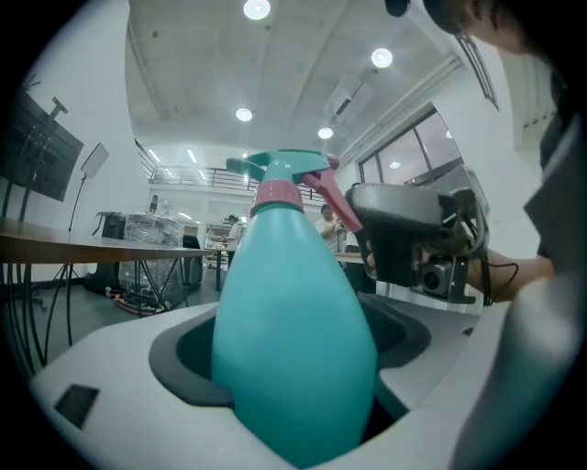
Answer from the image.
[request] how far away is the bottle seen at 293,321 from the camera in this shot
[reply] 0.043 m
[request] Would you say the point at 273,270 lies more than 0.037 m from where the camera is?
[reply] yep
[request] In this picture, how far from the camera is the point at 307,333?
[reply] 0.041 m
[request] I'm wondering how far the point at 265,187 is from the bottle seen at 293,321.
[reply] 0.074 m
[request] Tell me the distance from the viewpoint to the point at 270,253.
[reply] 0.055 m
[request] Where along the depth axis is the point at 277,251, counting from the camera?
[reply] 0.055 m
